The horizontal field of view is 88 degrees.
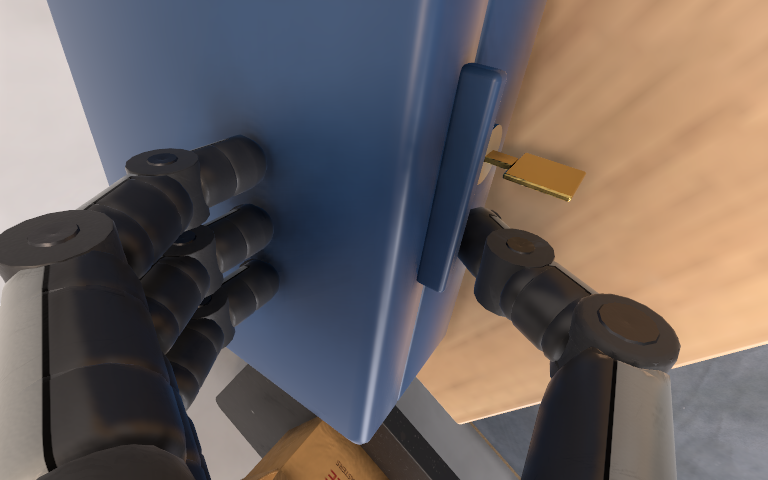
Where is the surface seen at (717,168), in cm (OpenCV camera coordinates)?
(10.7, -2.3, 12.7)

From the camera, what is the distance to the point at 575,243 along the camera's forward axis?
0.16 m

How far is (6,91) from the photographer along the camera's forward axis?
1.166 feet

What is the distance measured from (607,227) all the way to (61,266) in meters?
0.17

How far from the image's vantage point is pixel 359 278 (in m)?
0.12

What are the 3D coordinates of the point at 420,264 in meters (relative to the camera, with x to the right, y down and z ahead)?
(0.012, 0.008, 0.129)

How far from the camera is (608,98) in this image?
0.444ft

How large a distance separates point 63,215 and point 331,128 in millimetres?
58

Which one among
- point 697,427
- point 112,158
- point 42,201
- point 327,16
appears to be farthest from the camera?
point 697,427

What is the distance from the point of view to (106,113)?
0.17 m

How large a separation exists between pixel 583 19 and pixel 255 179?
117 mm

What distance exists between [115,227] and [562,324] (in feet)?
0.32

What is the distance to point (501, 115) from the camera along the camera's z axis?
13.9 cm

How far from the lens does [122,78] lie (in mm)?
146

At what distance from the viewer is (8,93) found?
358 millimetres

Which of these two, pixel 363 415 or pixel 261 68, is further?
pixel 363 415

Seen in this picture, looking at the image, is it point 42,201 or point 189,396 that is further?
point 42,201

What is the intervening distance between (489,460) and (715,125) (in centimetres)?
193.8

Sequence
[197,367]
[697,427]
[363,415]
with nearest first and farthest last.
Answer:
[197,367] → [363,415] → [697,427]

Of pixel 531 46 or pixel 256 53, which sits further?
pixel 531 46

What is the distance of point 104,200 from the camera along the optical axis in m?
0.08

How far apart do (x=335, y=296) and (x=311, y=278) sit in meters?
0.01

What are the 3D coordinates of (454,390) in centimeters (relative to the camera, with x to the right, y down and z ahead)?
(4.4, 9.5, 25.0)
